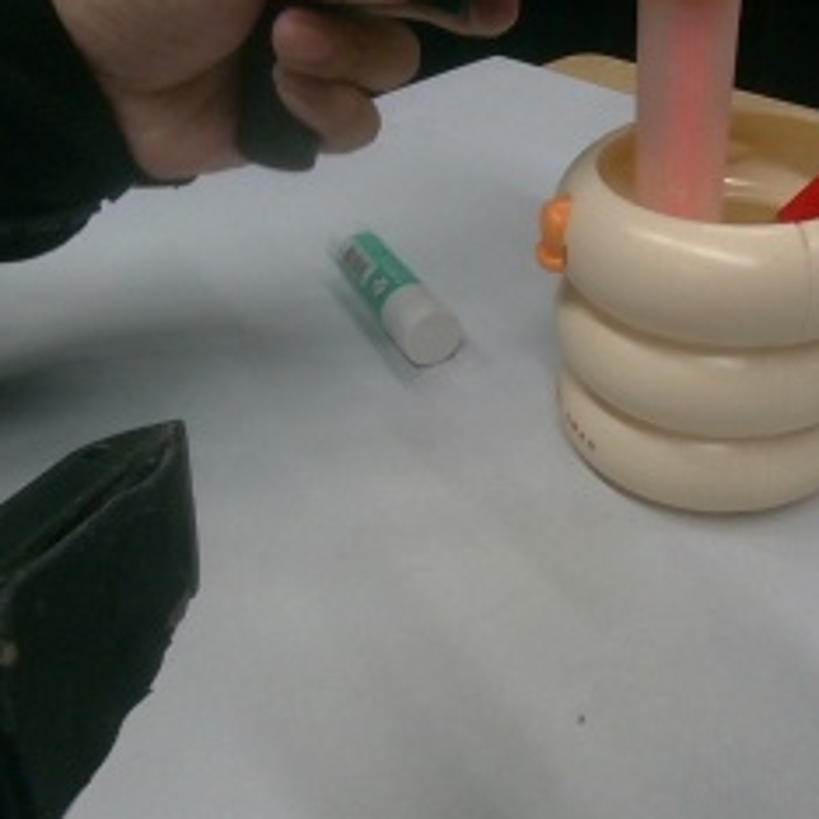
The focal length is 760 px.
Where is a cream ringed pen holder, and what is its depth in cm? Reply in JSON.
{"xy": [726, 320], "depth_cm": 18.6}
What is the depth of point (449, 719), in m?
0.201
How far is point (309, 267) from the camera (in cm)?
38.8
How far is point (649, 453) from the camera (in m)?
0.226
